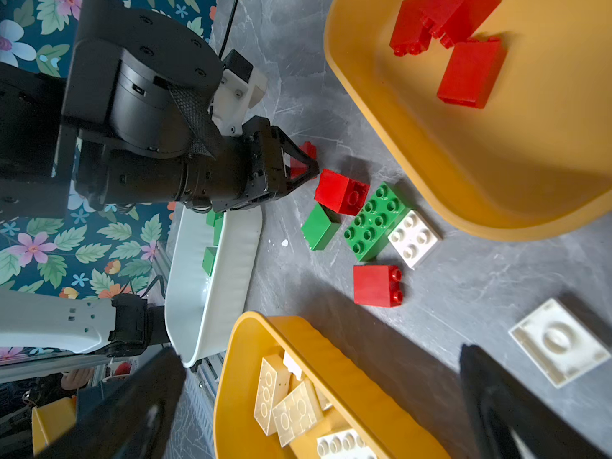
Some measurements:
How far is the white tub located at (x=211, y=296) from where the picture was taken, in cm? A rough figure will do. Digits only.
36
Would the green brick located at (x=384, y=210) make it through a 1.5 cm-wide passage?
No.
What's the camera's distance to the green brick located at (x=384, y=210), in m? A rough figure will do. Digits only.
0.24
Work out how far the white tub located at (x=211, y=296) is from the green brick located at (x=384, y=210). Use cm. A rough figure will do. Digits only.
25
